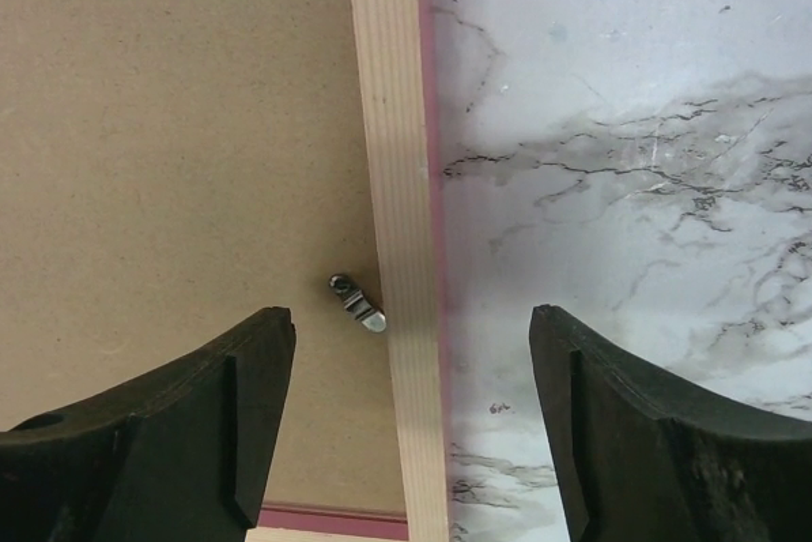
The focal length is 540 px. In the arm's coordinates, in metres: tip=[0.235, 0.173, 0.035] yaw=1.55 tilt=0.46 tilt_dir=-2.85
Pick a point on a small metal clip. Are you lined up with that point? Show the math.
Small metal clip: at (362, 308)
Where the gripper would land: (417, 302)
Offset right in the picture ≈ -0.020 m
Offset up in the picture ≈ -0.009 m
Picture right, in the arm's axes = (cos(yaw), sin(yaw)) = (cos(1.55), sin(1.55)) = (0.021, 1.000)
Picture up, in the arm's axes = (-sin(yaw), cos(yaw)) = (-1.000, 0.021)
Move = offset right · picture right + offset up · picture up = -0.020 · (0.021, 1.000) + (-0.009) · (-1.000, 0.021) = (0.009, -0.020) m
New position = tip + move = (0.235, 0.173) + (0.009, -0.020) = (0.244, 0.153) m
Distance to move = √(0.009² + (-0.020)²) = 0.022 m
Lined up (within 0.02 m)? 0.022 ≥ 0.02, so no
